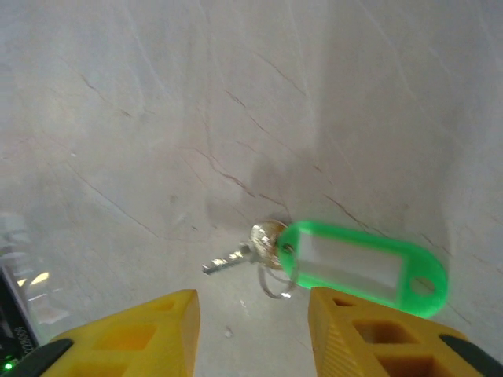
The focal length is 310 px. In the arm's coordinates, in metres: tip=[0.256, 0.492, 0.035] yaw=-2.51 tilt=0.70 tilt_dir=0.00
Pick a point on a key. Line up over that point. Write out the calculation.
Key: at (268, 242)
Spot straight below the gripper: (282, 286)
Gap right in the image ≈ -0.006 m
Gap up in the image ≈ 0.016 m
Image right, in the arm's axes = (cos(yaw), sin(yaw)) = (cos(-2.51), sin(-2.51)) = (-0.807, -0.590)
Image up, in the arm's axes = (-sin(yaw), cos(yaw)) = (0.590, -0.807)
Move = gap right * image right + gap up * image up = -0.006 * (-0.807, -0.590) + 0.016 * (0.590, -0.807) = (0.014, -0.009) m
Target = tip + move = (0.256, 0.492) + (0.014, -0.009) = (0.270, 0.483) m
Length of the move = sqrt(0.014^2 + (-0.009)^2) = 0.017 m
Lined up before the move (within 0.02 m)? 0.017 < 0.02, so yes
